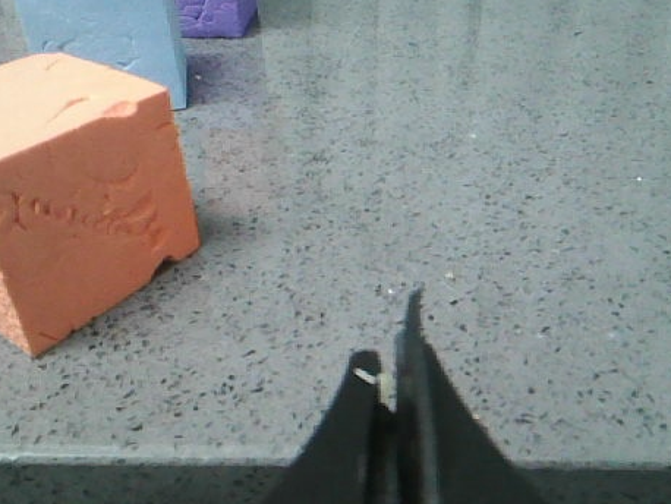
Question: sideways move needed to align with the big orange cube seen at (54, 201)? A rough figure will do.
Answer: Left by 9 centimeters

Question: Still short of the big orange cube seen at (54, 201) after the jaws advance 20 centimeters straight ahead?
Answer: No

